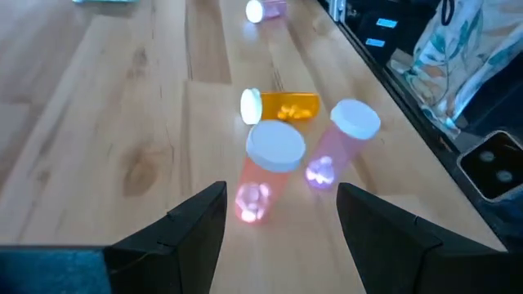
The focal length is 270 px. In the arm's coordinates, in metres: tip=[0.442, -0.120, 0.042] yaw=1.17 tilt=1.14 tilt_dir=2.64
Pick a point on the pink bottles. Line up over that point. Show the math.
Pink bottles: pixel (274, 163)
Going straight down, the gripper lands at: (258, 253)
Error right in the picture ≈ -0.007 m (as if seen from straight overhead; perspective puts the point's pixel right of the landing spot)
Error up in the picture ≈ 0.010 m
Picture right, in the arm's axes = (cos(yaw), sin(yaw)) = (cos(1.17), sin(1.17)) = (0.390, 0.921)
Picture up, in the arm's axes = (-sin(yaw), cos(yaw)) = (-0.921, 0.390)
Move = error right × picture right + error up × picture up = -0.007 × (0.390, 0.921) + 0.010 × (-0.921, 0.390) = (-0.012, -0.003) m
Goal = tip + move = (0.442, -0.120) + (-0.012, -0.003) = (0.430, -0.123) m
Distance to move = √((-0.012)² + (-0.003)²) = 0.012 m
Already lined up (within 0.02 m)? 0.012 < 0.02, so yes
